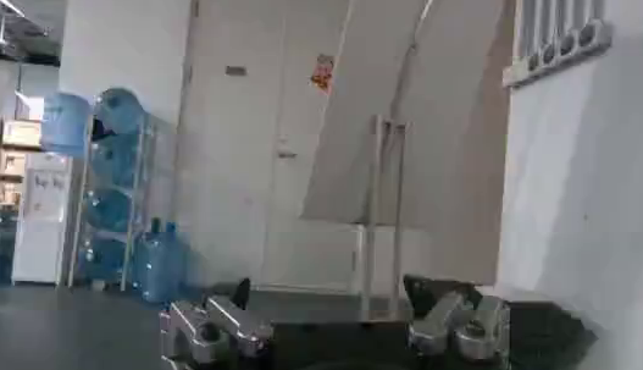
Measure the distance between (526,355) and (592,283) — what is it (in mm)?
330

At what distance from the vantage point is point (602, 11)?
1.476 m

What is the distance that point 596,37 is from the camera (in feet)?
4.647

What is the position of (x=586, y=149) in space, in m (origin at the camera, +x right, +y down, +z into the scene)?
(0.937, -0.125, 1.444)

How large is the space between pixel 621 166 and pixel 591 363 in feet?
2.057

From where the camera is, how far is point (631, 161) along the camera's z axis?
1.267m

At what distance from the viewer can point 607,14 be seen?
4.779 feet

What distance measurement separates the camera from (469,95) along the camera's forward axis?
157.5 centimetres

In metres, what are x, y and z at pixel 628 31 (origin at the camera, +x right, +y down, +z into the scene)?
(1.015, -0.507, 1.354)

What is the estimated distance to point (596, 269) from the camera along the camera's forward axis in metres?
1.317

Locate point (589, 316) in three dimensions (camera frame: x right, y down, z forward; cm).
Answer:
(86.5, 42.5, 130.5)

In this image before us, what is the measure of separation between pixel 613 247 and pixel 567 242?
0.585 feet

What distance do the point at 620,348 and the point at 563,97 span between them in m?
0.925

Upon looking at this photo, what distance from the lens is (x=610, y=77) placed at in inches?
54.84

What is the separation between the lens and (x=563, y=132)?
157.0 cm

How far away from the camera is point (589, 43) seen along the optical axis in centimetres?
143.7

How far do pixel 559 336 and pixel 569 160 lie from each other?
0.638 metres

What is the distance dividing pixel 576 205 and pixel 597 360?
0.510 m
